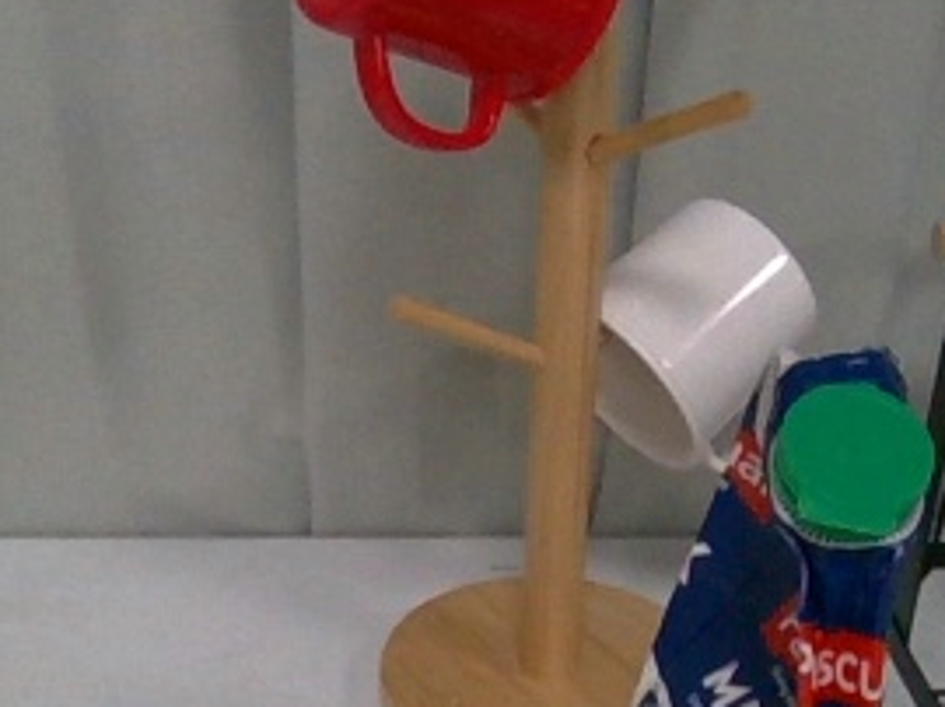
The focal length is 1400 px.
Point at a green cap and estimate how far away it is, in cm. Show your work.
Position in the image: (848, 463)
Endpoints: (775, 462), (932, 462)
Span in the image = 932 − 775 = 157 px
Real span ≈ 2.9 cm
Depth = focal length × real span / span in the image = 1400 × 2.9 / 157 = 25.9 cm
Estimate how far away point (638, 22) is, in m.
0.479
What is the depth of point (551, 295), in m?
0.440
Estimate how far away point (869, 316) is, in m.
0.550
